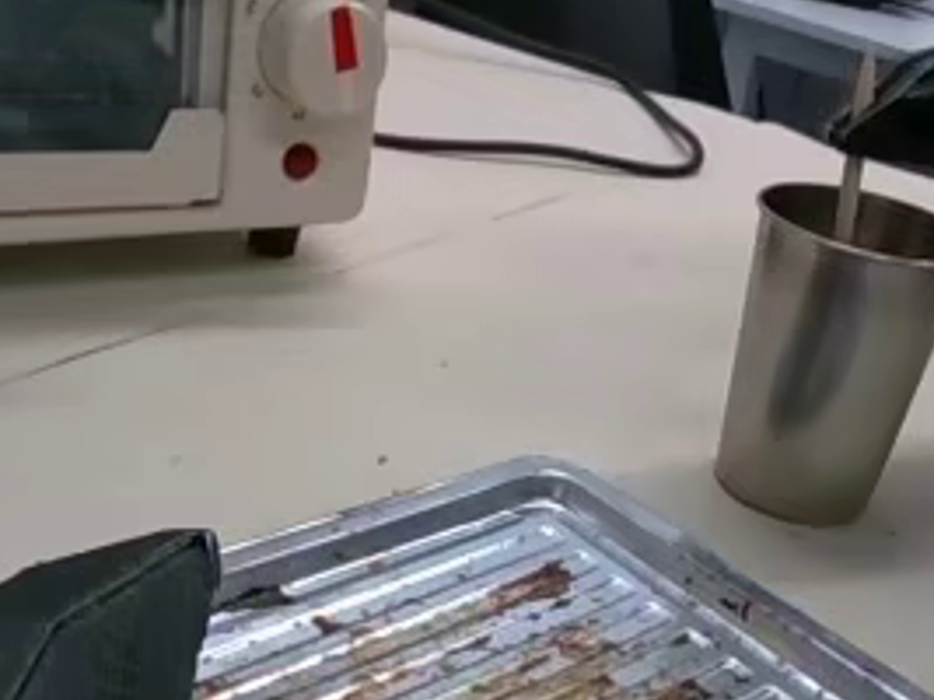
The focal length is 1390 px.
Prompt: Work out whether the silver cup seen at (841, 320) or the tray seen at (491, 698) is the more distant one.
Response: The silver cup.

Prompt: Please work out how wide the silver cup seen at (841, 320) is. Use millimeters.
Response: 51 mm.

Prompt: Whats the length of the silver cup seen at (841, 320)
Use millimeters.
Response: 94 mm.

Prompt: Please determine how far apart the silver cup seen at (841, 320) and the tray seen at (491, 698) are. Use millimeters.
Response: 147 mm.

